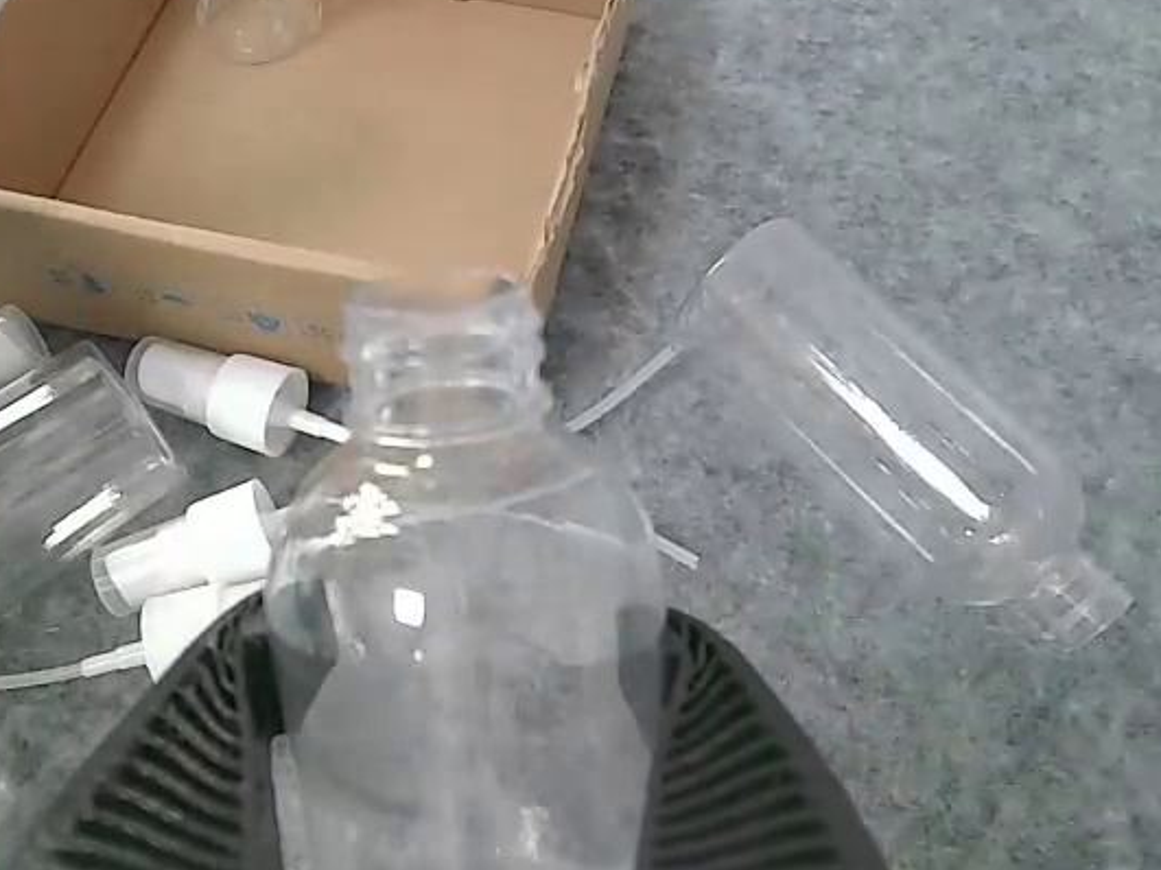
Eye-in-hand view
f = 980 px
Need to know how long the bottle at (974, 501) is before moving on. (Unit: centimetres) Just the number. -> 13.6
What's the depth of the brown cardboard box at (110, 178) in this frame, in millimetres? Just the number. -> 308
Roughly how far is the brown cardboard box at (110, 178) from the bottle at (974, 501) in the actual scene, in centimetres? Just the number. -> 26.7
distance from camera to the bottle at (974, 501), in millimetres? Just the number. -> 248
